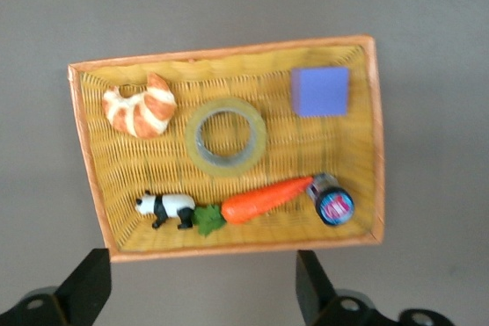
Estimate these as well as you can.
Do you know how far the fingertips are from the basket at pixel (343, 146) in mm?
389 mm

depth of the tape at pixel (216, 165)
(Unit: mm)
475 mm

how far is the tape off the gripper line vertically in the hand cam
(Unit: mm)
4 mm up

